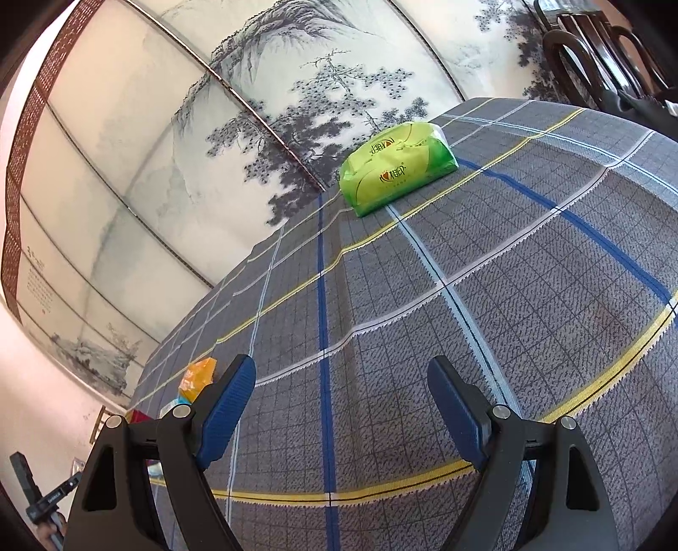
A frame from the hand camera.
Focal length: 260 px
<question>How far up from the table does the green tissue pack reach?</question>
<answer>around 5.9 centimeters</answer>
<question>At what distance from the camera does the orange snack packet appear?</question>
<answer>around 26.7 centimeters</answer>
